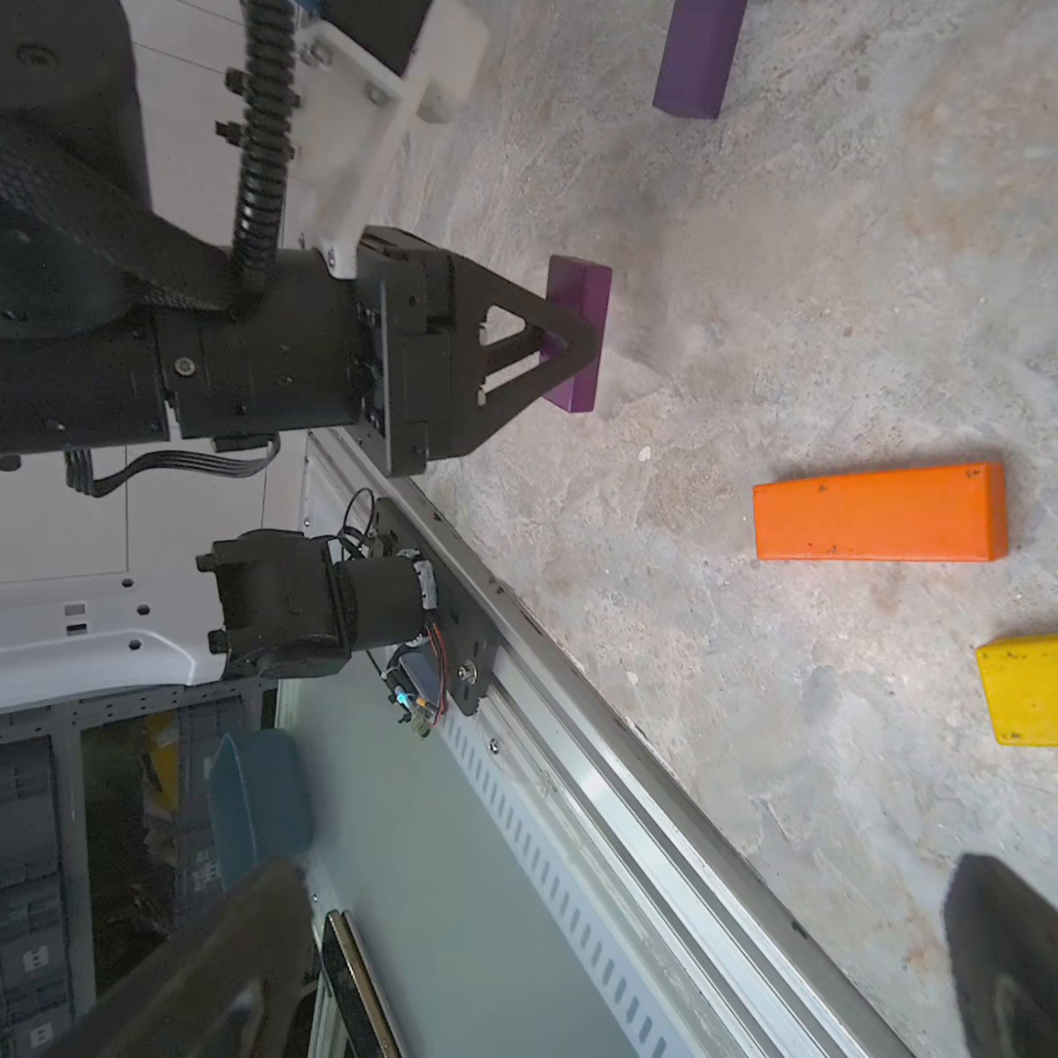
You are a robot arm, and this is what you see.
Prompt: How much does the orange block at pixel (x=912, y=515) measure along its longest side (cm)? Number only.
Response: 9.0

